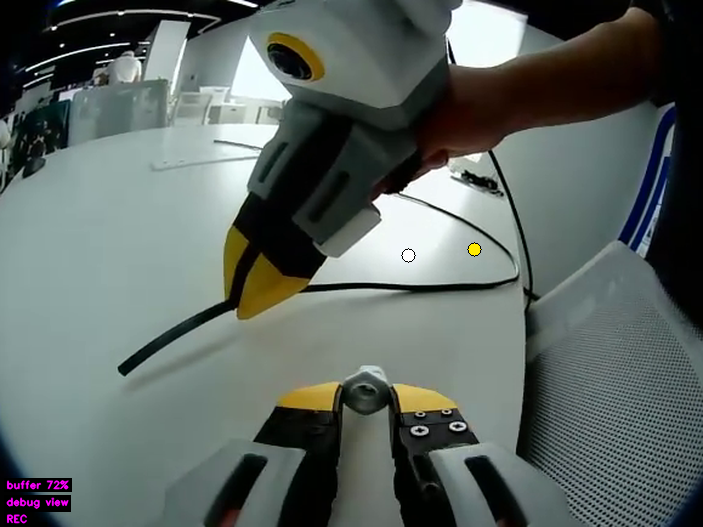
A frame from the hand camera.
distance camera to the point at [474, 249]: 39.9 centimeters
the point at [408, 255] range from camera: 30.9 centimeters
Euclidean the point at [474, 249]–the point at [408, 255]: 16.5 centimeters
